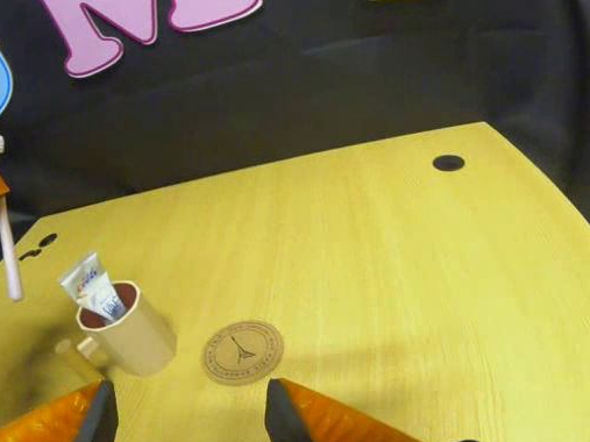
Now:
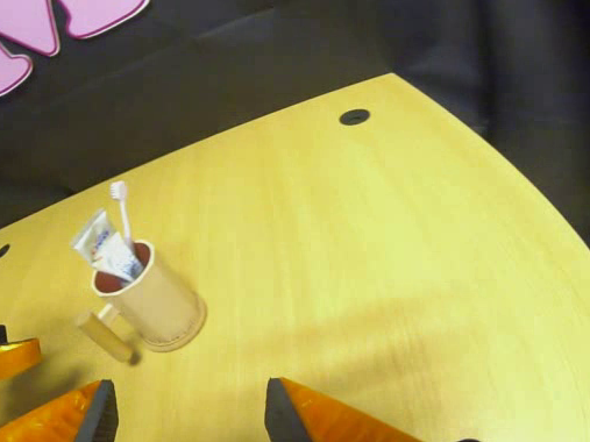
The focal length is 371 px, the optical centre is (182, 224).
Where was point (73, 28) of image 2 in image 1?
[176, 19]
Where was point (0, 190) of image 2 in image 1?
[59, 175]
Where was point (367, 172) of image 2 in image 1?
[461, 222]
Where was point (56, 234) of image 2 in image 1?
[110, 231]
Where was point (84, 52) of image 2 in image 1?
[181, 47]
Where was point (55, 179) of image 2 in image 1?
[120, 174]
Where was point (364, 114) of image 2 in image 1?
[458, 161]
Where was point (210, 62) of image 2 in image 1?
[311, 79]
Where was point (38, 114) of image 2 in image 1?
[119, 103]
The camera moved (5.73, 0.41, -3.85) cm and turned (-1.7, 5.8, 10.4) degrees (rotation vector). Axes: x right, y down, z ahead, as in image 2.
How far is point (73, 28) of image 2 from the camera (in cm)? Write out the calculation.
Match in image 1: (176, 19)
Lens distortion: too large to triangulate
Estimated depth: about 54.6 cm
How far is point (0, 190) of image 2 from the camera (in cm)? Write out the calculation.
Match in image 1: (59, 175)
Lens distortion: too large to triangulate
Estimated depth: about 83.7 cm
